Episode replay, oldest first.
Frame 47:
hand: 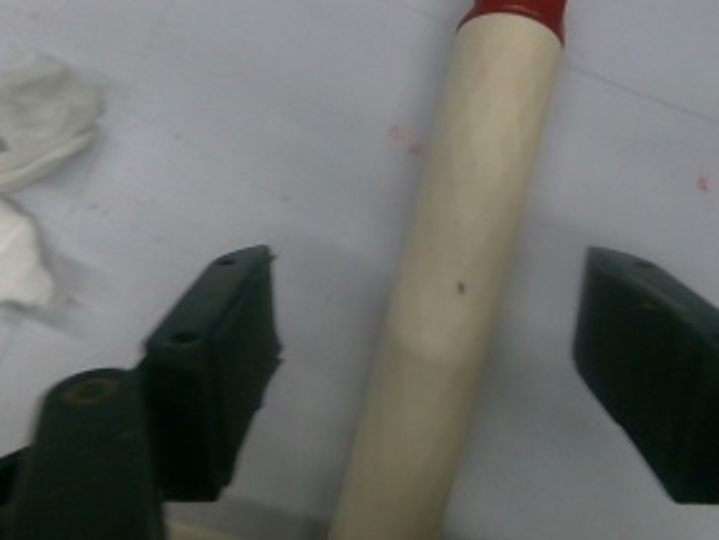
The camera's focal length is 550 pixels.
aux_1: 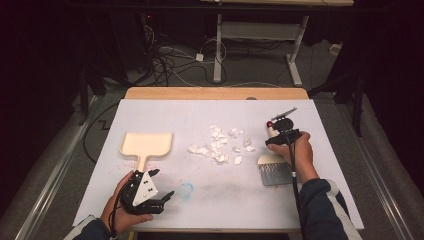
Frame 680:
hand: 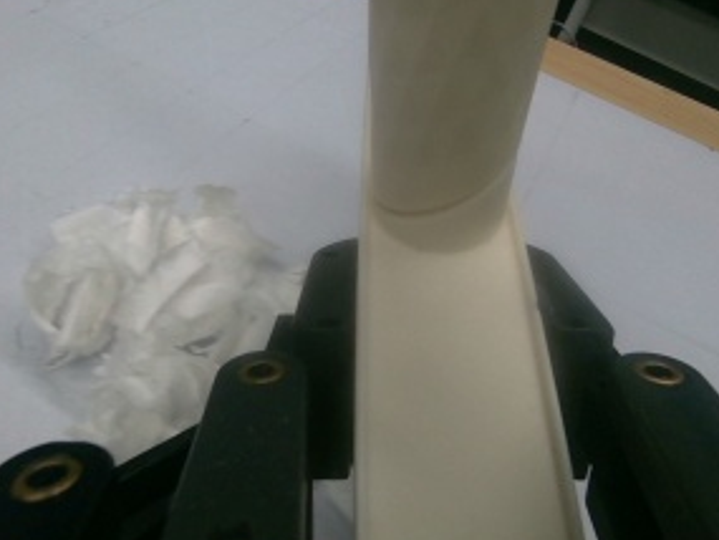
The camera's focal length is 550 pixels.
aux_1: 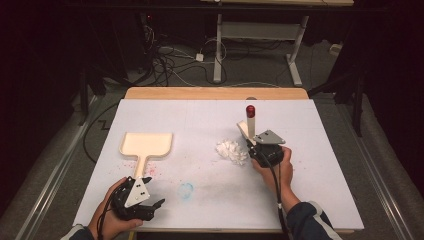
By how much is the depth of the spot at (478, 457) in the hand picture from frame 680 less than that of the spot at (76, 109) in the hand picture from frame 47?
5.5 cm
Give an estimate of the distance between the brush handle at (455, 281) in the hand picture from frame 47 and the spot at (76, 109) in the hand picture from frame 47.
9.2 cm
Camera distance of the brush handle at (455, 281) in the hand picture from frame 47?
10.5 cm
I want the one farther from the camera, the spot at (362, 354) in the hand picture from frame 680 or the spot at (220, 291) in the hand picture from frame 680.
The spot at (220, 291) in the hand picture from frame 680
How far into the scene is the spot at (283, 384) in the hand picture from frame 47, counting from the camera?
11.9 cm
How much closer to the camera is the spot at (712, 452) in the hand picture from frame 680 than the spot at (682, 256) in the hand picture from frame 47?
7.1 cm
